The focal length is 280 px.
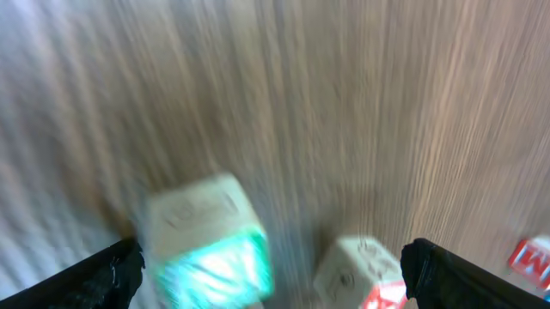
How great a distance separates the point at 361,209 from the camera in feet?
0.45

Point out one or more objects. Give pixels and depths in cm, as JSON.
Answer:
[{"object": "green-faced letter cube", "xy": [207, 245], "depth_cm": 7.3}, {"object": "red-printed white cube", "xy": [357, 275], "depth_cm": 12.0}, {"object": "red cube", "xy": [533, 258], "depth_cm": 23.7}]

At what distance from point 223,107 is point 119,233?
0.180ft

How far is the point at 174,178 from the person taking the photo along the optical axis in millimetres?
92

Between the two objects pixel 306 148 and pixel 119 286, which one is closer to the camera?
pixel 119 286

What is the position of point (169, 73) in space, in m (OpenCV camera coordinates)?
(-0.030, -0.023, 0.079)

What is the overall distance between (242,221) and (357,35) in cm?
7.4

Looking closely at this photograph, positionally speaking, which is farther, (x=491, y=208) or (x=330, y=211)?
(x=491, y=208)

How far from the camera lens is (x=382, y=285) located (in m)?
0.12

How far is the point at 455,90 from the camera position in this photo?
0.13 m

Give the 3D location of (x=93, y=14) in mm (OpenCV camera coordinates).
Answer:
(-44, -34, 67)

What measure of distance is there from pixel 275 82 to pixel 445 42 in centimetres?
7.7

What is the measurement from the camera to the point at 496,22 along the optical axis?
4.74 inches

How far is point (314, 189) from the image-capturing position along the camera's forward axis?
11.9cm

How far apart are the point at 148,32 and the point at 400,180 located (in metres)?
0.13

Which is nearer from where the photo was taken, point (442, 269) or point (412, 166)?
point (442, 269)

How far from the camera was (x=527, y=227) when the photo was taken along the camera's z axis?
0.777ft

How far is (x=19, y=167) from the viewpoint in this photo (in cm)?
7.4
